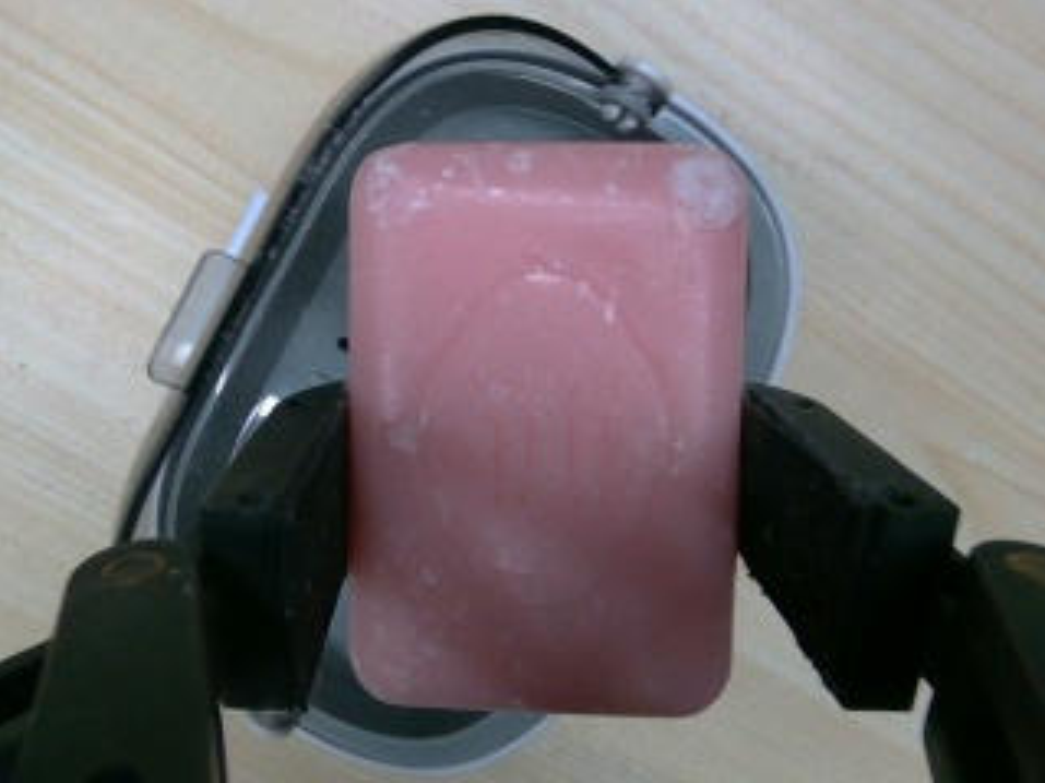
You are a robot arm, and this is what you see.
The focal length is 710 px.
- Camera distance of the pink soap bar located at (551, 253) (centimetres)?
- around 8.0 cm
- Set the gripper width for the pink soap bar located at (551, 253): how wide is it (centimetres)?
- around 4.6 cm
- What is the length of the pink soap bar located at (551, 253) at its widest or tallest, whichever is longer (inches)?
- around 2.6 in
